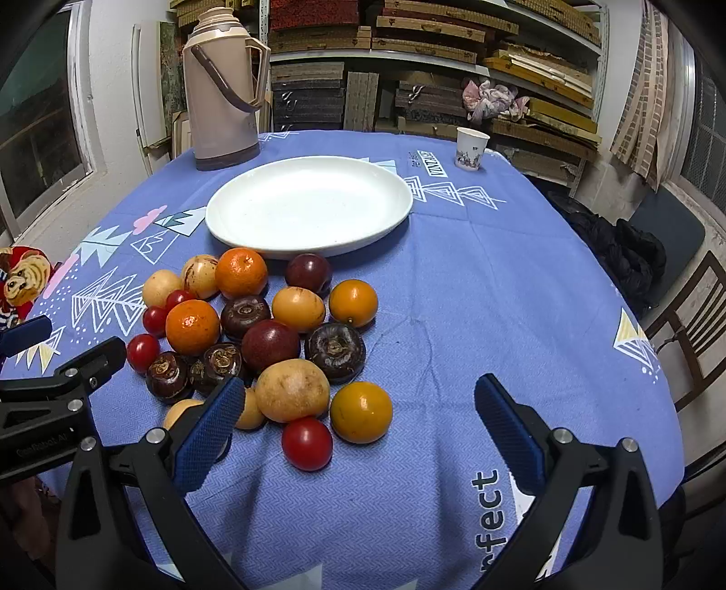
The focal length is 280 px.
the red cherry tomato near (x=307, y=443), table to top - 1.1 in.
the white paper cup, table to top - 3.2 in.
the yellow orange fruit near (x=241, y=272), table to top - 1.5 in.
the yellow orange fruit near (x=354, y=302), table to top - 1.3 in.
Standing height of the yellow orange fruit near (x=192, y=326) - 1.4 in.
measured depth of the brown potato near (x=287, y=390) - 5.4 in.
